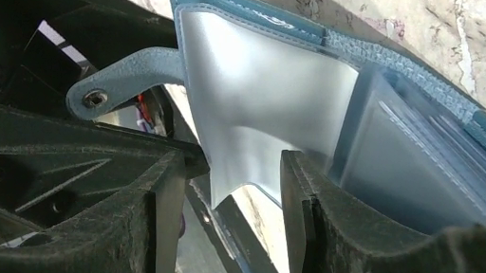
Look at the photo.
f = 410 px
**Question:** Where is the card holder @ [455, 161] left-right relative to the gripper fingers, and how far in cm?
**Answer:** right 5.1 cm

